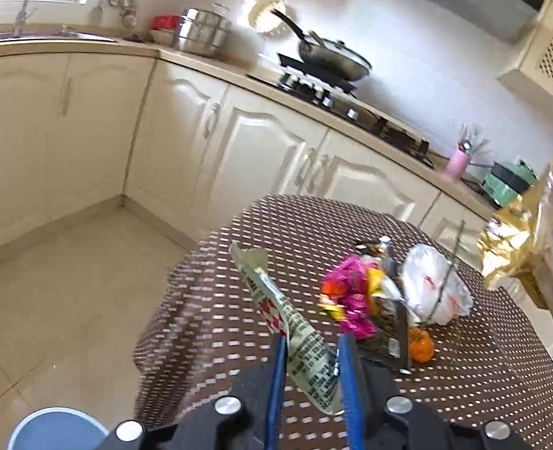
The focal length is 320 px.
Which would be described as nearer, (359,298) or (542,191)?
(542,191)

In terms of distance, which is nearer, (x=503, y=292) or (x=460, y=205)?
(x=503, y=292)

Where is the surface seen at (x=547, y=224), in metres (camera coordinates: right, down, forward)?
(0.172, -0.006, 0.154)

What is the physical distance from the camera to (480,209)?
0.881 m

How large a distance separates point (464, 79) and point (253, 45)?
1.077 metres

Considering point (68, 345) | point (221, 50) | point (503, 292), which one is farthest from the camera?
point (221, 50)

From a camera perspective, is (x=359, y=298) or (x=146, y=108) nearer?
(x=359, y=298)

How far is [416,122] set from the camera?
4.485ft

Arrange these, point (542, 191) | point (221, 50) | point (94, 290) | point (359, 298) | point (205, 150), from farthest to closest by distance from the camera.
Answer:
point (221, 50) > point (205, 150) > point (94, 290) > point (359, 298) > point (542, 191)

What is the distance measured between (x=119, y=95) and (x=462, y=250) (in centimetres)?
139.6

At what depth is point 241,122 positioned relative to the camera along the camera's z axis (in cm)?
112.5

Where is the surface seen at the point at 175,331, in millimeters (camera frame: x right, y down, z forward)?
(-98, 98, 287)

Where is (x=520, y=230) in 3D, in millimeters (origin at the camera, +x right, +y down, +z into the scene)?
(171, -1, 182)

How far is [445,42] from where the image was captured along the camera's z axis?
3.948 ft

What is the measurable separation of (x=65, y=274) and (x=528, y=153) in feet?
6.744

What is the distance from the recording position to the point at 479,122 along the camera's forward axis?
124.4 cm

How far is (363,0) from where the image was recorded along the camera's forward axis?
4.231 feet

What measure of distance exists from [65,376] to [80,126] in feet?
2.827

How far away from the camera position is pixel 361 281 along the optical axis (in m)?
0.275

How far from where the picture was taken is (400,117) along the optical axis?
139.1 cm

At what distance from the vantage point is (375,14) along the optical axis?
129.2 centimetres

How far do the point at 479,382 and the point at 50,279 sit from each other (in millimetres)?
1276

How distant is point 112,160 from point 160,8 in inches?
40.32
